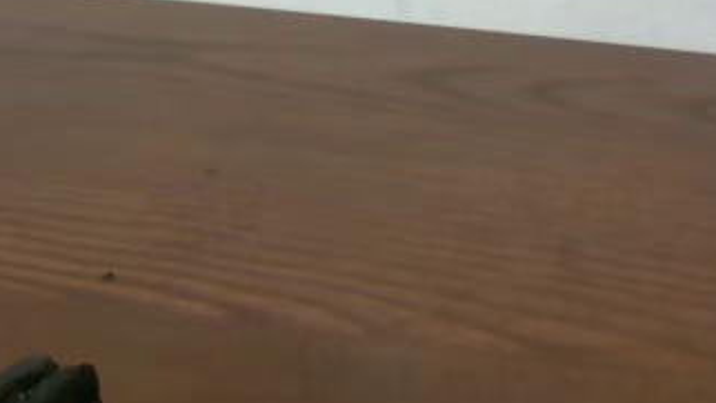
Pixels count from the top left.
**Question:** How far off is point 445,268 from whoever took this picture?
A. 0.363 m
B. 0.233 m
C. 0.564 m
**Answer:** A

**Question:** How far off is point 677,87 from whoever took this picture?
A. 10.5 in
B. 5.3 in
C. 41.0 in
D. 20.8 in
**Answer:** D

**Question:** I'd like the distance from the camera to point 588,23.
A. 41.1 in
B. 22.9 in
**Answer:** B

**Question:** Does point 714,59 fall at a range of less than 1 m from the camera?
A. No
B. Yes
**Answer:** B

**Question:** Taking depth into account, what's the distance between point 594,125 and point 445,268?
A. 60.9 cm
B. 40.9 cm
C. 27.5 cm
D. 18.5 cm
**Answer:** D

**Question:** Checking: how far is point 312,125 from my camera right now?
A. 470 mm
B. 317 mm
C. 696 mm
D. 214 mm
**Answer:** A

